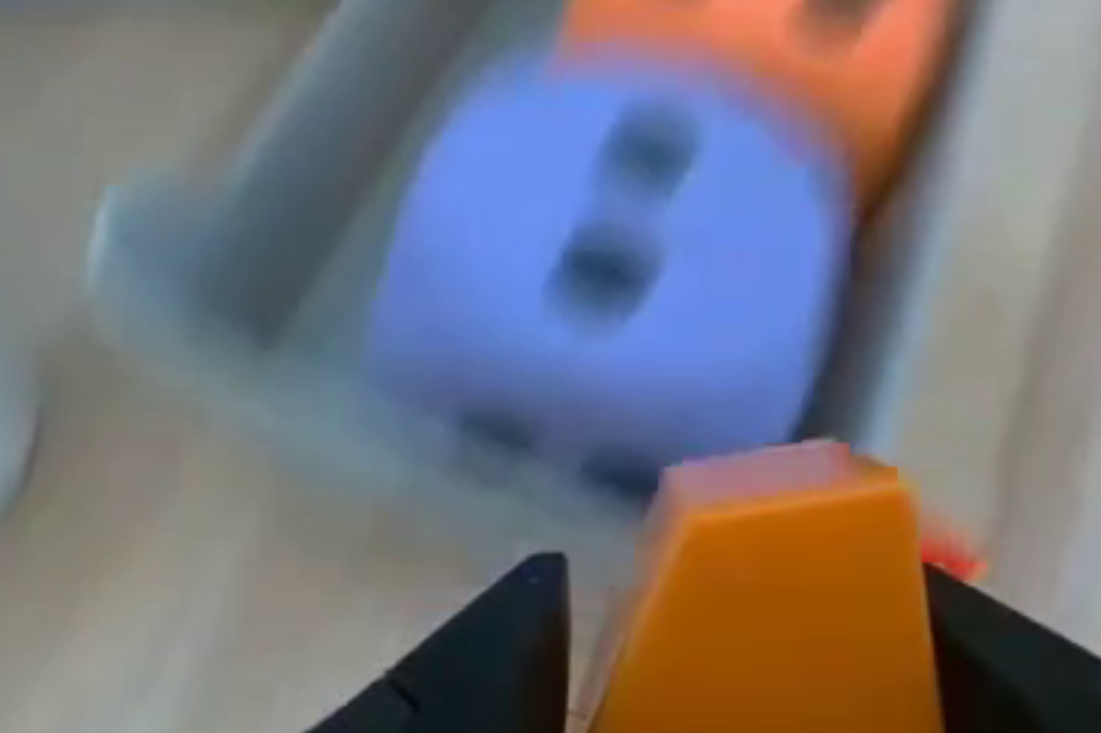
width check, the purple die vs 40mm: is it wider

yep

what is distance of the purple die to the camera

~168mm

